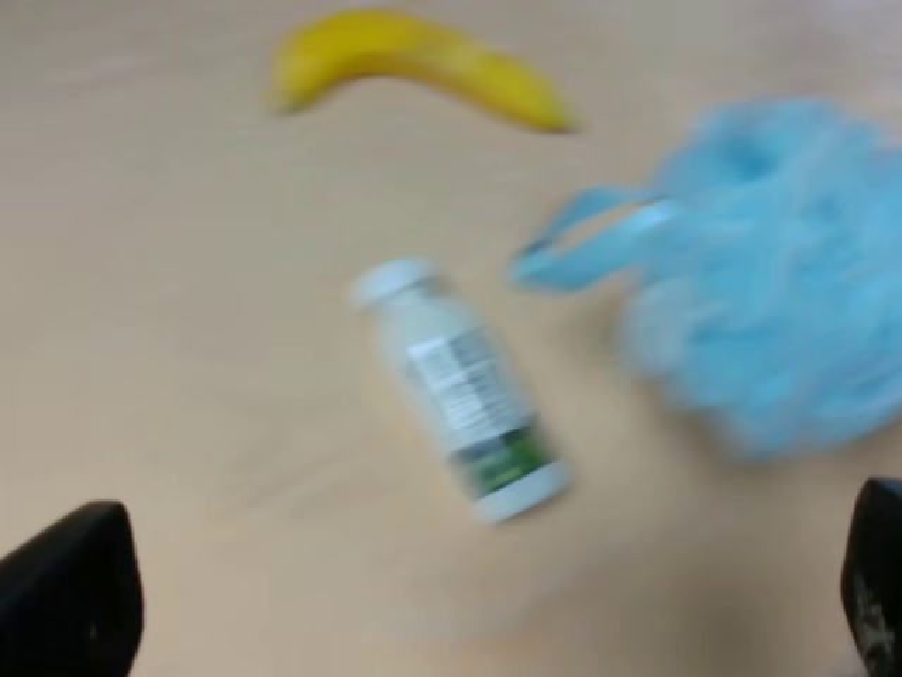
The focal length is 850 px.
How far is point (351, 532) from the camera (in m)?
0.440
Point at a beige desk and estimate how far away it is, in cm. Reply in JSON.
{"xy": [183, 354], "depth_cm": 43.9}
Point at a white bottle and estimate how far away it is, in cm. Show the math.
Position in the image: (465, 399)
Edge pixels: (389, 262), (534, 505)
Span in the image = sqrt((534 - 389)^2 + (505 - 262)^2) = 283 px
Real span ≈ 15.5 cm
Depth = focal length * real span / span in the image = 850 * 15.5 / 283 = 46.6 cm
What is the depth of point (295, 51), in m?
0.506
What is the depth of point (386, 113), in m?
0.520
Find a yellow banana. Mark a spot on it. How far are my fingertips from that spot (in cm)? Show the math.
Where the fingertips would meet: pixel (481, 552), depth ≈ 12.4 cm
Yellow banana: pixel (422, 64), depth ≈ 52.4 cm
Ahead = object depth - fingertip depth = 52.4 - 12.4 = 40.0 cm
Right of the fingertips ≈ -2.6 cm
Down from the fingertips ≈ -20.1 cm
Distance = sqrt(ahead^2 + right^2 + down^2) = sqrt(40.0^2 + (-2.6)^2 + (-20.1)^2) = 44.8 cm
